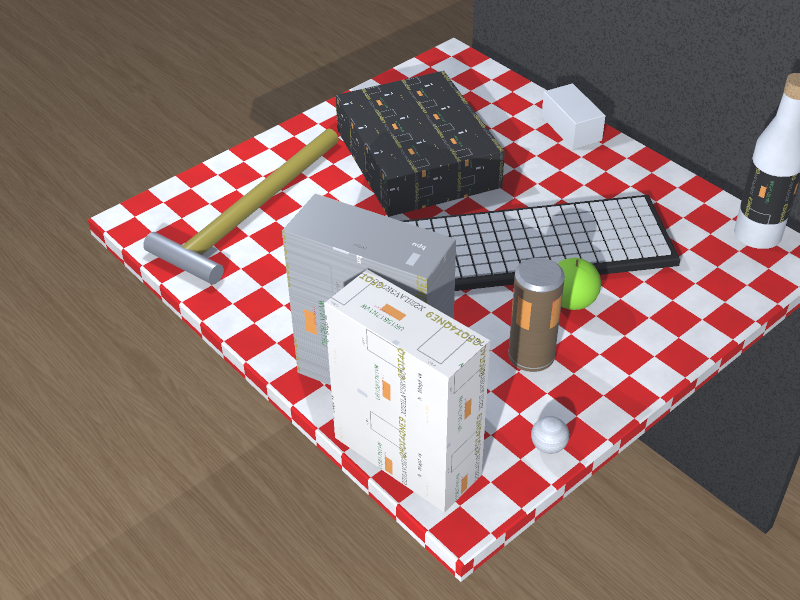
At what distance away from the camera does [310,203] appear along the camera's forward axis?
116.1cm

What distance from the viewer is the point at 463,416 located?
1066mm

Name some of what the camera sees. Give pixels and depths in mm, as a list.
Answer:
- can [535,314]: 1209 mm
- bottle [772,175]: 1346 mm

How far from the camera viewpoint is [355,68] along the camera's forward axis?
2908mm

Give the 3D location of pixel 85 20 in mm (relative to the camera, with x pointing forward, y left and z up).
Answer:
(3095, 865, 769)

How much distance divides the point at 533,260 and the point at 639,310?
203mm

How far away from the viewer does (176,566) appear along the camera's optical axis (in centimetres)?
185.0

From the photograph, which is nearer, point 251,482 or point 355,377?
point 355,377

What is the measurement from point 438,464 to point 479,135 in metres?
0.558

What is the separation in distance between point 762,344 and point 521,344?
0.584 m

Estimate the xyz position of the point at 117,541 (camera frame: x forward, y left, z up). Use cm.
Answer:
(188.6, 47.4, -40.5)

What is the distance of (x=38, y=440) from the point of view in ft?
6.700

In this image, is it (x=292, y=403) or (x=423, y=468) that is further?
(x=292, y=403)

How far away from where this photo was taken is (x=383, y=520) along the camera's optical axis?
1.910 m

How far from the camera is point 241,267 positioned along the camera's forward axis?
1.410m

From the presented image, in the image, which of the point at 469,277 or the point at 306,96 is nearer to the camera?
the point at 469,277

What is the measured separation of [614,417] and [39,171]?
5.908ft

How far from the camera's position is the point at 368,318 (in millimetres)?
1054
